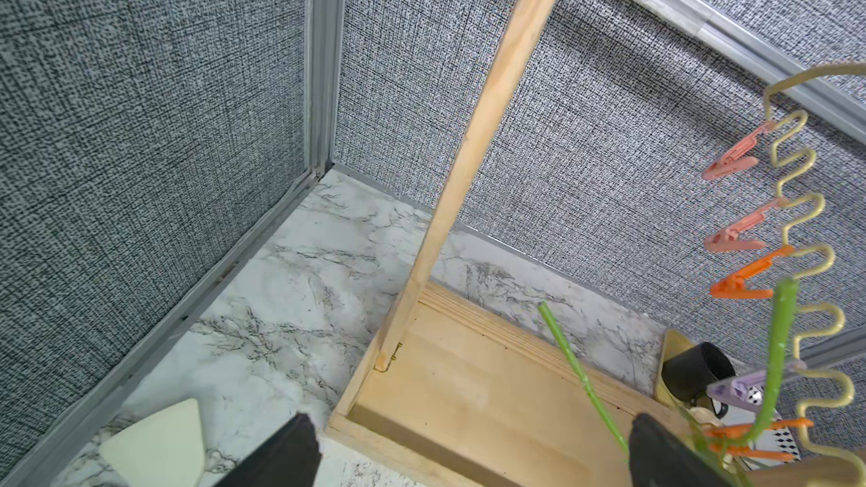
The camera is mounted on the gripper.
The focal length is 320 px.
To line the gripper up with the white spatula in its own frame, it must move 22.1 cm down.
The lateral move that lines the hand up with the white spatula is 30.4 cm to the left.
